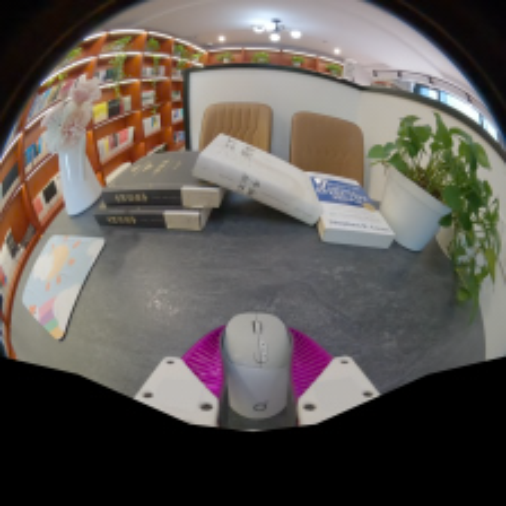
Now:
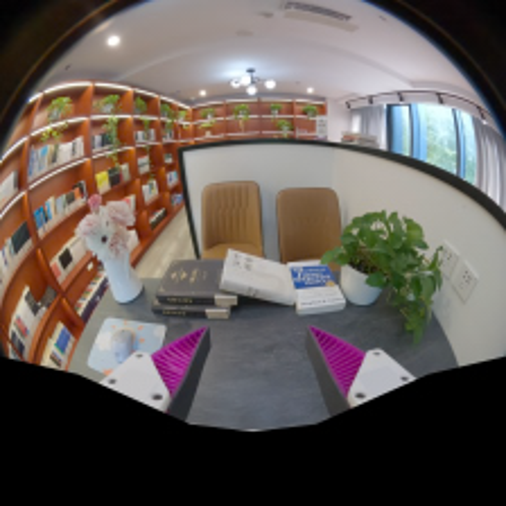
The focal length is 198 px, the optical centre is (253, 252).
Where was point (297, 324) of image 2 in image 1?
[321, 255]
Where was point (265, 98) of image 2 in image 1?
[288, 50]
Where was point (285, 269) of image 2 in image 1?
[303, 175]
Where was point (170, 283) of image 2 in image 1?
[126, 177]
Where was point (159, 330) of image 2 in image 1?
[94, 247]
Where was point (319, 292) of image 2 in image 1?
[355, 213]
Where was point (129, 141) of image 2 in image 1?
[135, 75]
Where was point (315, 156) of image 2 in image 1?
[339, 94]
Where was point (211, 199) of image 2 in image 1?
[213, 119]
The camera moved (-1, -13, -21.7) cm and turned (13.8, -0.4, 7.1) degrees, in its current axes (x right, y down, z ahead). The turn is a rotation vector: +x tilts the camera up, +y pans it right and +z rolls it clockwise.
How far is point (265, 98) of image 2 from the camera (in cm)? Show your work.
Same point in image 1: (288, 50)
Lens distortion: too large to triangulate
Depth: about 335.3 cm
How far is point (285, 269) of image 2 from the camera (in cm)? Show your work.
Same point in image 1: (303, 175)
Lens distortion: too large to triangulate
Depth: about 61.9 cm
